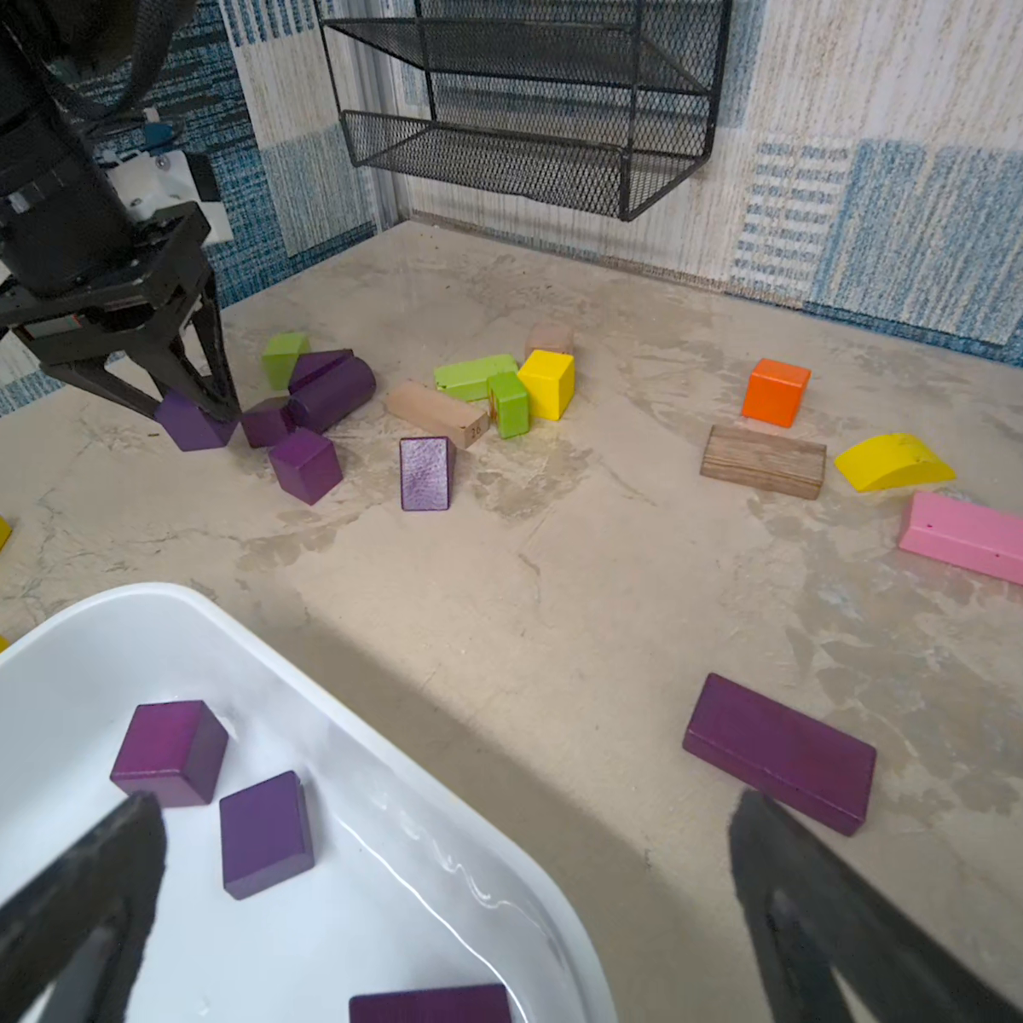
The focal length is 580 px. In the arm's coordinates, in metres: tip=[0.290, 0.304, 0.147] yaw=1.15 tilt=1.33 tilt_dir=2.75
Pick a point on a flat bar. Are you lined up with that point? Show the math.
Flat bar: pixel (779, 753)
Going straight down, the gripper lands at: (496, 1011)
Offset right in the image ≈ 0.108 m
Offset up in the image ≈ 0.068 m
Image right, in the arm's axes = (cos(yaw), sin(yaw)) = (cos(1.15), sin(1.15)) = (0.408, 0.913)
Image up, in the arm's axes = (-sin(yaw), cos(yaw)) = (-0.913, 0.408)
Move = offset right * image right + offset up * image up = 0.108 * (0.408, 0.913) + 0.068 * (-0.913, 0.408) = (-0.018, 0.126) m
Goal = tip + move = (0.290, 0.304) + (-0.018, 0.126) = (0.272, 0.430) m
Length of the move = sqrt((-0.018)^2 + 0.126^2) = 0.127 m
Lined up (within 0.02 m)? 0.127 >= 0.02, so no
